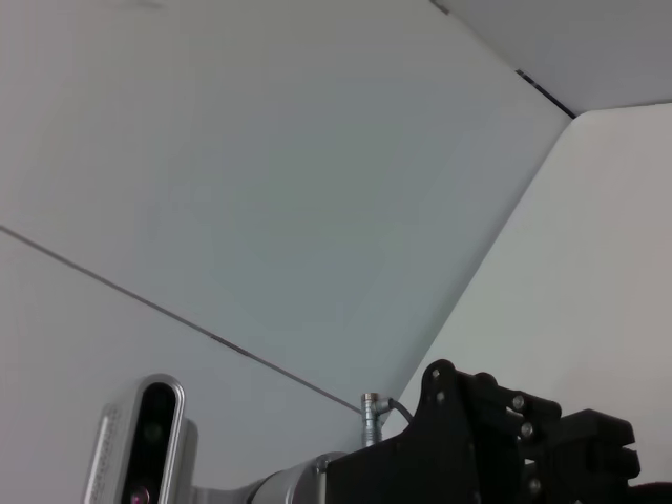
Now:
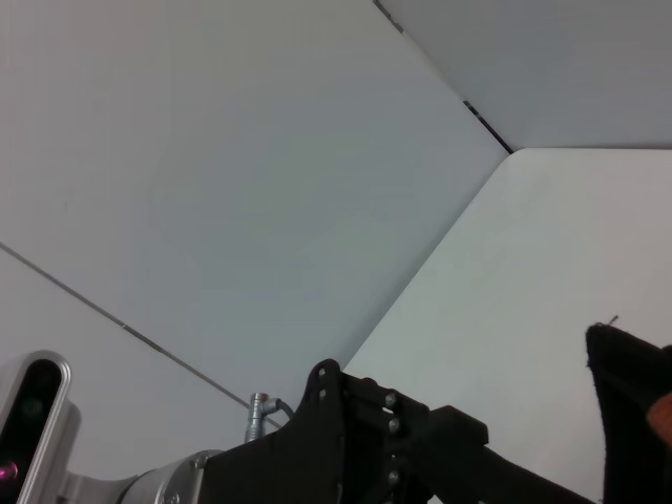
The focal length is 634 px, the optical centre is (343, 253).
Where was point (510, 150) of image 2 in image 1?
[573, 115]
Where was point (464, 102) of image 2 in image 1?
[517, 71]
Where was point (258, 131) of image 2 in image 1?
[316, 132]
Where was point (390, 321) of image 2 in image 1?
[467, 303]
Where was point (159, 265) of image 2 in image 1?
[237, 274]
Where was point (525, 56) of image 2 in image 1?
[579, 19]
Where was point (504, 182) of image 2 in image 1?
[570, 148]
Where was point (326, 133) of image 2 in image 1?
[382, 125]
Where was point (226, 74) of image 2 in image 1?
[279, 81]
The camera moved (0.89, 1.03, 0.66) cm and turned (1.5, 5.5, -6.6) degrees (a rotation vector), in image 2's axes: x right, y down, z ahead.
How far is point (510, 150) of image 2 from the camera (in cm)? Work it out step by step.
Same point in image 1: (573, 115)
Lens distortion: small
Without the rotation = (573, 115) rotated by (-1.5, -5.5, 6.6) degrees = (518, 159)
Disparity in y = 159 - 150 = 9 px, too small to triangulate
Estimated depth ≈ 74.6 cm
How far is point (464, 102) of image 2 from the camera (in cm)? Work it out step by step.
Same point in image 1: (517, 71)
Lens distortion: small
Without the rotation = (517, 71) rotated by (-1.5, -5.5, 6.6) degrees = (470, 110)
Disparity in y = 110 - 102 = 8 px, too small to triangulate
Estimated depth ≈ 70.9 cm
